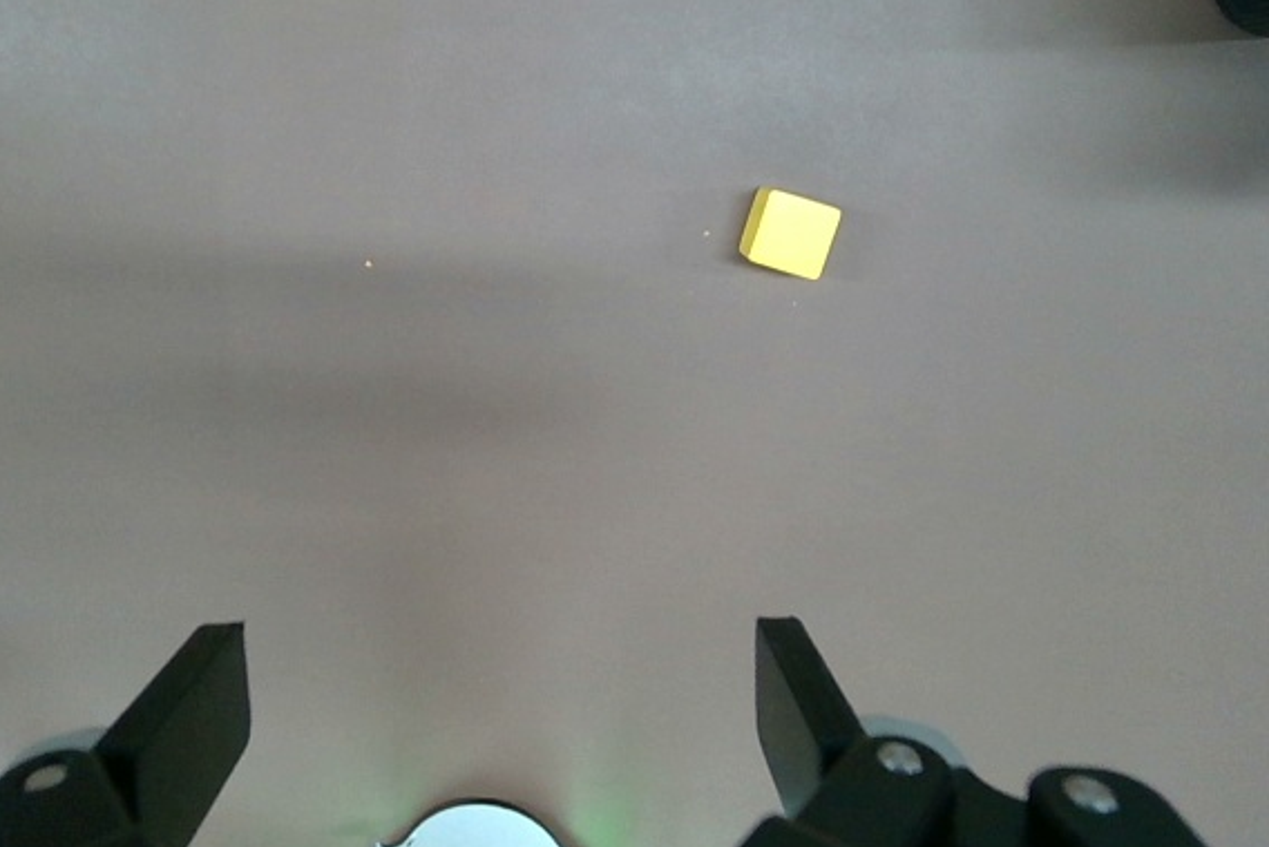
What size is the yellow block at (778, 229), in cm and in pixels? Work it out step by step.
Physical size ≈ 5.6 cm
Edge pixels: (750, 220), (830, 247)
Apparent size = √((830 − 750)² + (247 − 220)²) = 84 px
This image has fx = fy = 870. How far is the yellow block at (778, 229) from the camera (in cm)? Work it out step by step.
Distance = focal length × physical size / apparent size = 870 × 5.6 / 84 = 58.0 cm
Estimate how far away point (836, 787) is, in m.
0.101
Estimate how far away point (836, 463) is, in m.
0.650
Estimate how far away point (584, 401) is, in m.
0.651
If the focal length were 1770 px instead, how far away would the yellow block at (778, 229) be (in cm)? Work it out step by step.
Distance = focal length × physical size / apparent size = 1770 × 5.6 / 84 = 118.0 cm
